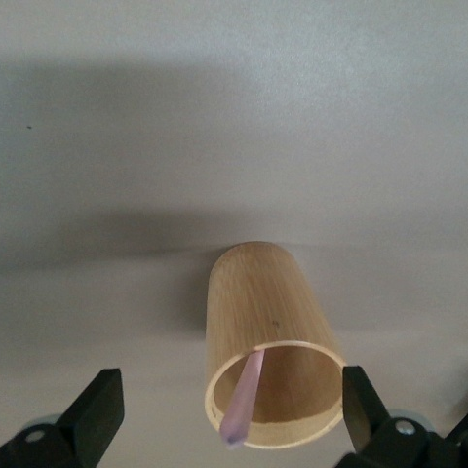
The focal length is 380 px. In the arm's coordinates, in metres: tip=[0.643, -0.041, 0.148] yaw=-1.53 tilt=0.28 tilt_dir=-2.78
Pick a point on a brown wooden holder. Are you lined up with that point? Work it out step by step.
Brown wooden holder: at (271, 336)
Where the gripper would land: (226, 241)
Error right in the picture ≈ 0.021 m
Error up in the picture ≈ -0.006 m
Picture right, in the arm's axes = (cos(yaw), sin(yaw)) = (cos(-1.53), sin(-1.53)) = (0.041, -0.999)
Picture up, in the arm's axes = (-sin(yaw), cos(yaw)) = (0.999, 0.041)
Move = error right * picture right + error up * picture up = 0.021 * (0.041, -0.999) + (-0.006) * (0.999, 0.041) = (-0.005, -0.021) m
Goal = tip + move = (0.643, -0.041) + (-0.005, -0.021) = (0.638, -0.062) m
Length of the move = sqrt((-0.005)^2 + (-0.021)^2) = 0.022 m
Lined up (within 0.02 m)? 0.022 >= 0.02, so no
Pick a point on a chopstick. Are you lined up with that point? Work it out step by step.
Chopstick: at (243, 400)
Where the gripper would land: (226, 241)
Error right in the picture ≈ 0.004 m
Error up in the picture ≈ -0.024 m
Picture right, in the arm's axes = (cos(yaw), sin(yaw)) = (cos(-1.53), sin(-1.53)) = (0.041, -0.999)
Picture up, in the arm's axes = (-sin(yaw), cos(yaw)) = (0.999, 0.041)
Move = error right * picture right + error up * picture up = 0.004 * (0.041, -0.999) + (-0.024) * (0.999, 0.041) = (-0.024, -0.005) m
Goal = tip + move = (0.643, -0.041) + (-0.024, -0.005) = (0.619, -0.046) m
Length of the move = sqrt((-0.024)^2 + (-0.005)^2) = 0.025 m
Lined up (within 0.02 m)? 0.025 >= 0.02, so no
